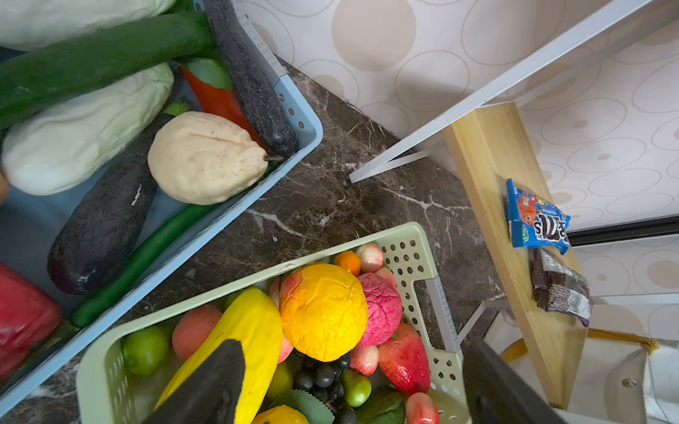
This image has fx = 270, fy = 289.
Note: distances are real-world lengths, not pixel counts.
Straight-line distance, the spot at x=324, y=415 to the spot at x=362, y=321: 9cm.
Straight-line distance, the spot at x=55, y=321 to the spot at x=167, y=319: 6cm.
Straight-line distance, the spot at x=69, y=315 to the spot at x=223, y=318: 10cm.
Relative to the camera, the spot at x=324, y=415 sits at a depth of 24cm.
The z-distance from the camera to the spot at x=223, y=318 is 20cm.
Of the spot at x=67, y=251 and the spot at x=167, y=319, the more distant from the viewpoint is the spot at x=167, y=319.
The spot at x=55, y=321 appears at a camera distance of 17cm.
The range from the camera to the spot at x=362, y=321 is 22cm.
